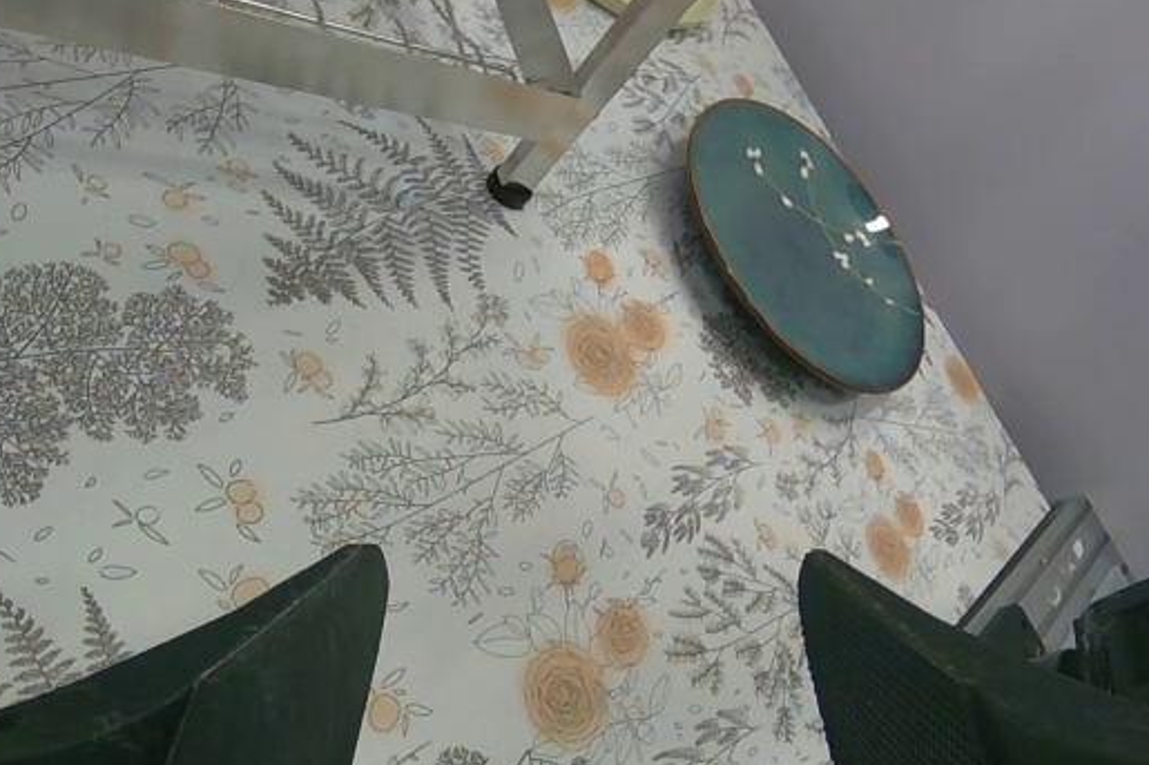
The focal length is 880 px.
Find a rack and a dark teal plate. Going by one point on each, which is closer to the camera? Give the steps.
Rack: at (233, 7), depth ≈ 28.7 cm
Dark teal plate: at (806, 248), depth ≈ 58.6 cm
Depths: 28.7 < 58.6
Closer to the camera: rack
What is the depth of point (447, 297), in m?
0.393
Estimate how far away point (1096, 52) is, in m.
0.601
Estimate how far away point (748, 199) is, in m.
0.563
